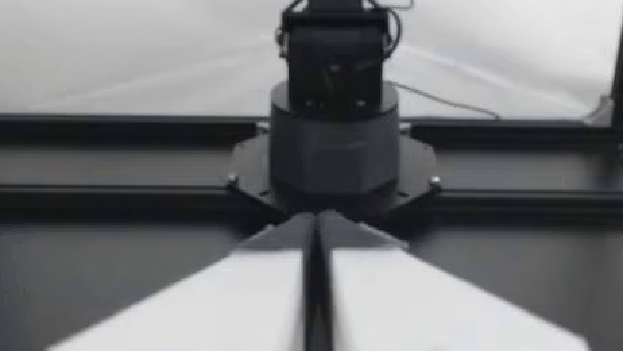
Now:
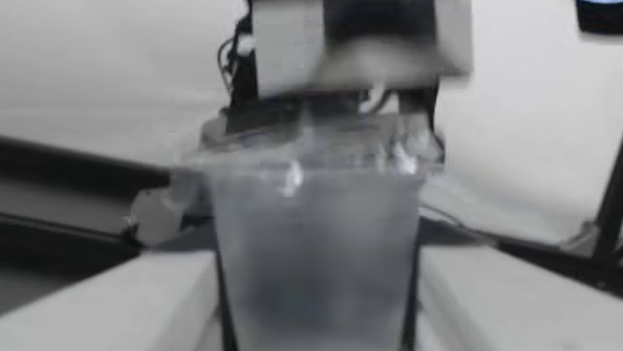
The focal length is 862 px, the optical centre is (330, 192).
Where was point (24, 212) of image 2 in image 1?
[155, 179]
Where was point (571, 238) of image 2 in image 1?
[592, 111]
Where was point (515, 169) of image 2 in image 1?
[541, 56]
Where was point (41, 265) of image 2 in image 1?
[175, 220]
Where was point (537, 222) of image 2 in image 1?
[565, 98]
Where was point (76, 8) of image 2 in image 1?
out of view
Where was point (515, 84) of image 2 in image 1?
out of view
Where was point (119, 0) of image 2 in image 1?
out of view
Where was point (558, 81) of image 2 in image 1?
out of view
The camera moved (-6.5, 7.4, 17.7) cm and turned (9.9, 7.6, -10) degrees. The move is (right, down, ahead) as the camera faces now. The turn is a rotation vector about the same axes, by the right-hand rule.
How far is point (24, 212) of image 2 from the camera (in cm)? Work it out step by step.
In image 1: (155, 179)
Lens distortion: small
Without the rotation = (155, 179) rotated by (-9.9, -7.6, 10) degrees = (22, 289)
Disparity in y = 289 − 212 = 77 px
Pixels from centre = 289 − 192 = 97 px
Depth = (focal length × move down − pixels from centre × move ahead) / disparity = (862 × 7.4 − 97 × 17.7) / 77 = (6378.8 − 1716.9) / 77 = 4661.9 / 77 = 60.5 cm
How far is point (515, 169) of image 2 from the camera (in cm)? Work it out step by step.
In image 1: (541, 56)
Lens distortion: small
Without the rotation = (541, 56) rotated by (-9.9, -7.6, 10) degrees = (429, 235)
Disparity in x = 429 − 515 = -86 px
Pixels from centre = 429 − 330 = 99 px
Depth = (focal length × move right − pixels from centre × move ahead) / disparity = (862 × (-6.5) − 99 × 17.7) / (-86) = (-5603 − 1752.3) / (-86) = -7355.3 / (-86) = 85.5 cm
